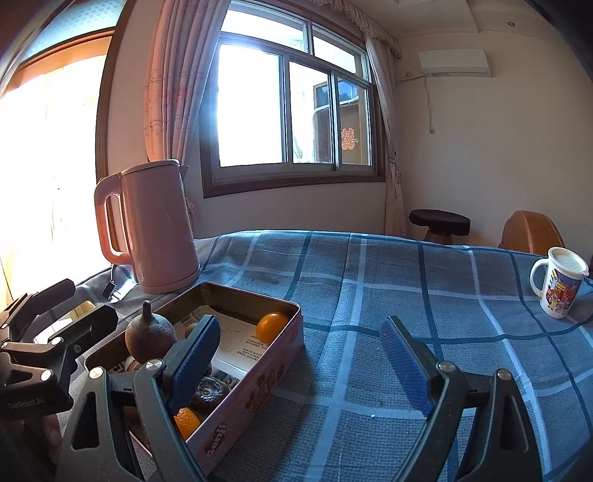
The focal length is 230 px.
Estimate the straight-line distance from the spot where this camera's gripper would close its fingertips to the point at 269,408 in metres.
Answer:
0.102

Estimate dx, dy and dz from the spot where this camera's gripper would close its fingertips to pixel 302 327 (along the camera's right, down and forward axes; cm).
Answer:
(0.2, 3.9, 10.0)

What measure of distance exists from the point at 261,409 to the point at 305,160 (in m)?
1.652

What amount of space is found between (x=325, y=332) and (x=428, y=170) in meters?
2.429

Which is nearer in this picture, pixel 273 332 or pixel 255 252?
pixel 273 332

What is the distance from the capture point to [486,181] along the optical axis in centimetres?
157.1

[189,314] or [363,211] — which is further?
[363,211]

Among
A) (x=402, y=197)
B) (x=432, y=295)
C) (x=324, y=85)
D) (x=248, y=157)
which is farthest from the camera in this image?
(x=402, y=197)

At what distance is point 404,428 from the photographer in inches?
5.01

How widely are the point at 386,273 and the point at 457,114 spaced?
2388mm

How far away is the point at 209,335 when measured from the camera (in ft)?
0.323

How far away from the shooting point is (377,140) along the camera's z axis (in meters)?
1.996

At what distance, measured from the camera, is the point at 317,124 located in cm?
157.4

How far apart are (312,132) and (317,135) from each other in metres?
0.053

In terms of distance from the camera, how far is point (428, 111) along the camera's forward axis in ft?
5.812

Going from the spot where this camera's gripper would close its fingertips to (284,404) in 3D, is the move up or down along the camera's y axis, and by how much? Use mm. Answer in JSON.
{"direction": "down", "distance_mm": 91}

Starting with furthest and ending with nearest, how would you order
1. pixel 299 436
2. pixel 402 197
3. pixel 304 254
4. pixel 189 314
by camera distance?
1. pixel 402 197
2. pixel 304 254
3. pixel 189 314
4. pixel 299 436

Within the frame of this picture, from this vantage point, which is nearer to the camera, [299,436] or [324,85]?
[299,436]

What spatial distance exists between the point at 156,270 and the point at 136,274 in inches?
2.27

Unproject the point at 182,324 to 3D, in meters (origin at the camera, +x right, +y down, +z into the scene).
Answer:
(-0.149, 0.088, 0.256)

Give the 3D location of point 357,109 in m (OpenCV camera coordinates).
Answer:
(0.583, -1.452, 1.869)

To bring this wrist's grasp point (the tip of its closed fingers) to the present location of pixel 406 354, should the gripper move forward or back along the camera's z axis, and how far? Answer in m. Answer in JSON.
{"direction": "back", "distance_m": 0.049}

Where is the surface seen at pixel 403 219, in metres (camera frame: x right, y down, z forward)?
(1.113, -0.385, 2.221)

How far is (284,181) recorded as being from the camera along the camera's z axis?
1.375m

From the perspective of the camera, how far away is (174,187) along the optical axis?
13.40 inches

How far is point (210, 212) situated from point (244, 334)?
990 millimetres

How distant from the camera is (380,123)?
6.342 ft
